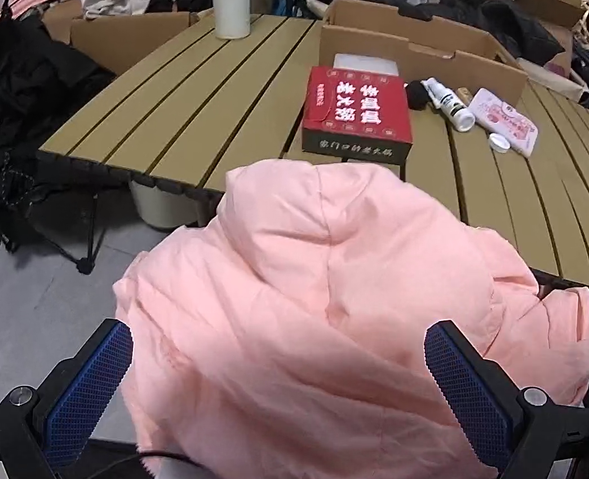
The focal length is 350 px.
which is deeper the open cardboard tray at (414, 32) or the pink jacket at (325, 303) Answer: The open cardboard tray.
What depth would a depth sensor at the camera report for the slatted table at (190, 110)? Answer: 37.0 centimeters.
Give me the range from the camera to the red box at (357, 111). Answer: 32.2 centimeters.
